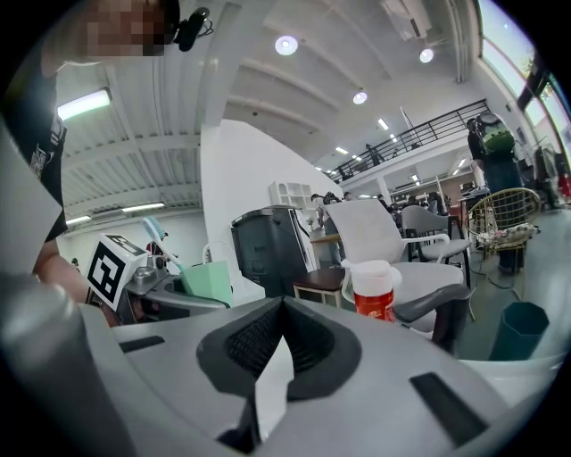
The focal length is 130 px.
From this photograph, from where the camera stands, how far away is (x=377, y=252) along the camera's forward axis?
628 millimetres

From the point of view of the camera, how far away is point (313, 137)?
5.731 metres

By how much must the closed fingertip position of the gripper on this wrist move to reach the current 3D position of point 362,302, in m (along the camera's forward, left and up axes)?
(0.052, -0.113, -0.047)

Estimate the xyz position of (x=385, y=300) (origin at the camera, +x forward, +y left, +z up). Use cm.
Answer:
(14.2, -13.2, -9.3)

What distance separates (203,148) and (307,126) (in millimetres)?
5742

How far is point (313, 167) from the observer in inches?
141.34

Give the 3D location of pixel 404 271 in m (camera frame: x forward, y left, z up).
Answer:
(0.554, -0.622, -0.220)

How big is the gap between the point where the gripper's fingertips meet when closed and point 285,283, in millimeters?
1019

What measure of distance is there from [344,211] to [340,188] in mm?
4082

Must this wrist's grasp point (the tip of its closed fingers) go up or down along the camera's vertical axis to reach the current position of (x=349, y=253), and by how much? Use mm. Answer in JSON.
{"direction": "down", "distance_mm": 57}

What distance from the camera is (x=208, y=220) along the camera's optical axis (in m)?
1.300

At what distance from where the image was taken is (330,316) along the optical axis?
2.65 inches

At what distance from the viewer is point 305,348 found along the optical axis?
0.070 meters

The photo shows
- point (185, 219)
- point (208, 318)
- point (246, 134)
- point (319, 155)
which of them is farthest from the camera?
point (319, 155)

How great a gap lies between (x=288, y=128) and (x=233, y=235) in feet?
18.661

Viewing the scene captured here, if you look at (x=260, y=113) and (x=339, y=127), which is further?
(x=339, y=127)

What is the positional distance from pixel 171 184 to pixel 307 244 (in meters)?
3.426

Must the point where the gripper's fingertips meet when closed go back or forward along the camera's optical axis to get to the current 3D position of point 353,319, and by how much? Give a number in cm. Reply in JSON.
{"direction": "back", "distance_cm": 4.5}

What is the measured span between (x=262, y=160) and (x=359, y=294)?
3001 millimetres

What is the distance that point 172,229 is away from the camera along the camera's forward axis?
3.209 m

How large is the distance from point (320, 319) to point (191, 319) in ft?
0.233

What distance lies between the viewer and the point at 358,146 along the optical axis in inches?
193.43

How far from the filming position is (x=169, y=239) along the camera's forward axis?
10.270ft

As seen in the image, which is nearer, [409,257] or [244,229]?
[409,257]

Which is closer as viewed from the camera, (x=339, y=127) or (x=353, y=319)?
(x=353, y=319)

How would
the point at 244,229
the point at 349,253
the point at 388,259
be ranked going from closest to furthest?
the point at 349,253
the point at 388,259
the point at 244,229

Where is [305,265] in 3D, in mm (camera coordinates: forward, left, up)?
(1239, -187, -337)
